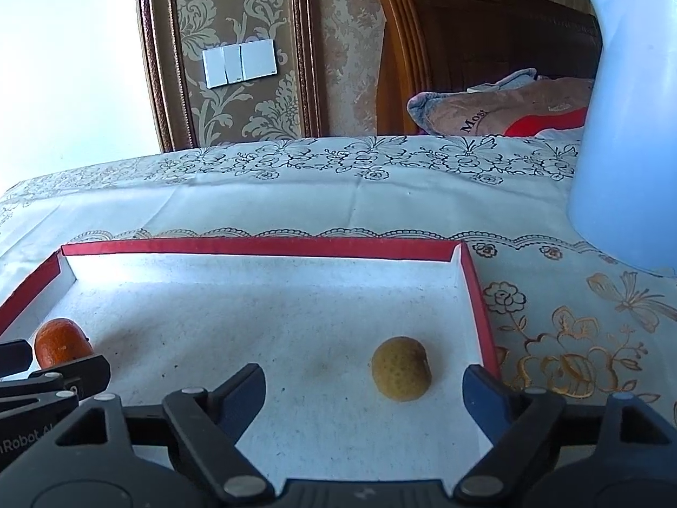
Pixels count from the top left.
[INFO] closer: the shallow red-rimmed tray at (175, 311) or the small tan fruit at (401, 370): The small tan fruit
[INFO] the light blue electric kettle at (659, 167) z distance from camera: 9.1in
